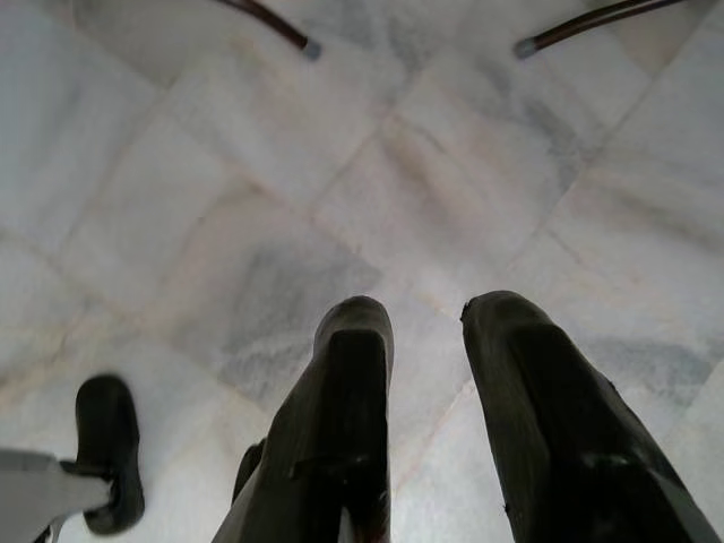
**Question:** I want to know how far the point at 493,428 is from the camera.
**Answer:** 3.1 inches

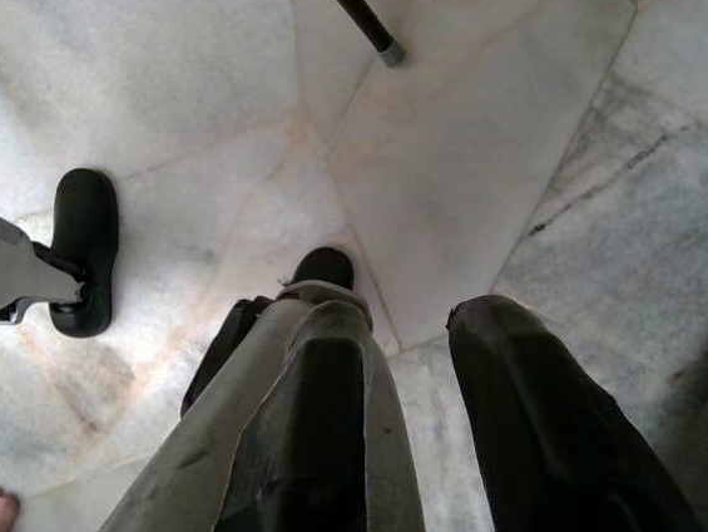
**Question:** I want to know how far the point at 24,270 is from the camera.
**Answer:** 17.4 inches

